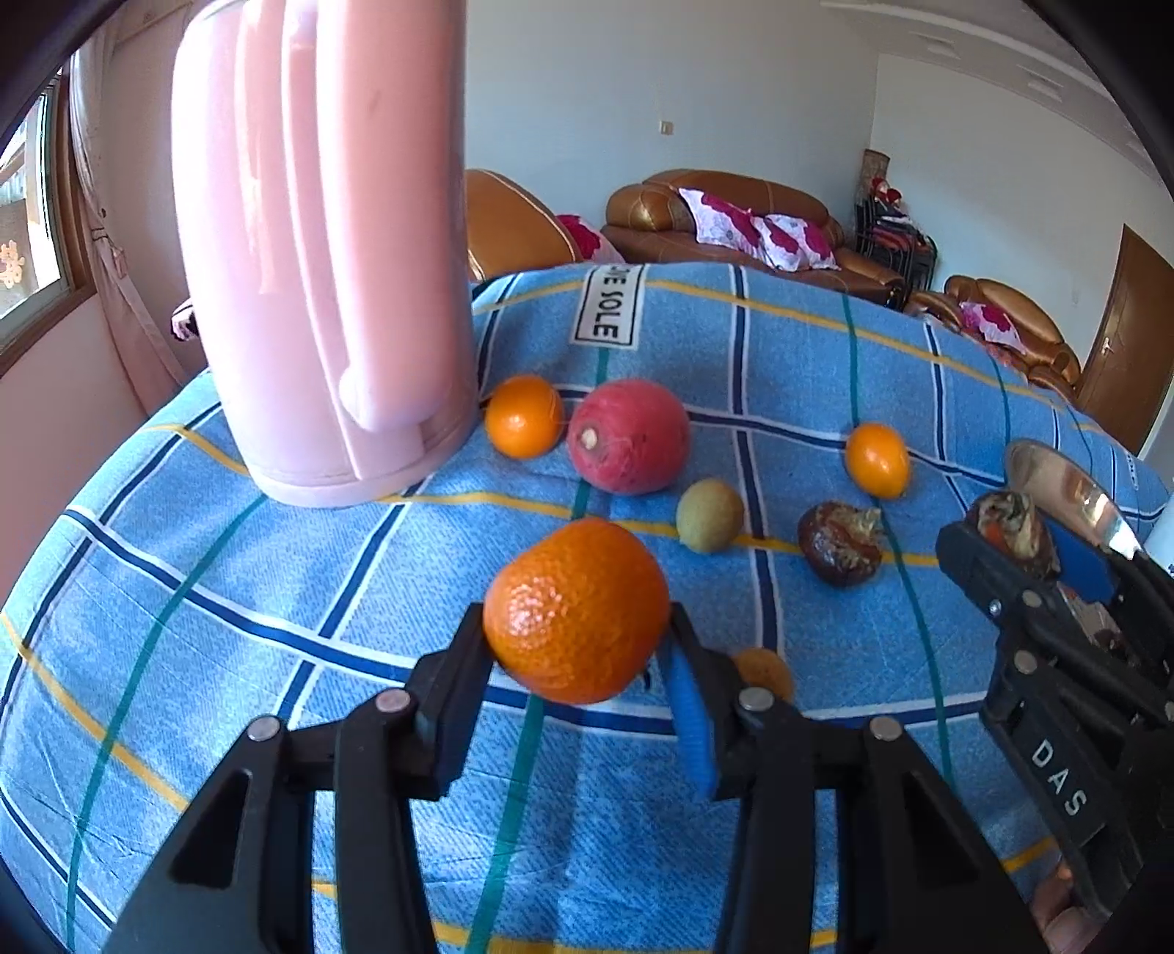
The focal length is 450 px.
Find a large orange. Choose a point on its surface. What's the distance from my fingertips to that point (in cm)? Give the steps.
Where the fingertips would meet: at (573, 618), depth ≈ 13.1 cm
Large orange: at (523, 415), depth ≈ 19.2 cm
Forward = object depth − fingertip depth = 19.2 − 13.1 = 6.1 cm
Right of the fingertips ≈ -2.2 cm
Down from the fingertips ≈ -7.2 cm
Distance = √(forward² + right² + down²) = √(6.1² + (-2.2)² + (-7.2)²) = 9.7 cm
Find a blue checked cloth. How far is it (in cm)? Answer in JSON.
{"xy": [601, 853], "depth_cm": 9.4}
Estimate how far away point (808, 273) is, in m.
2.032
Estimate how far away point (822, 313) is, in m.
0.237
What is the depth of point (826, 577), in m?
0.157
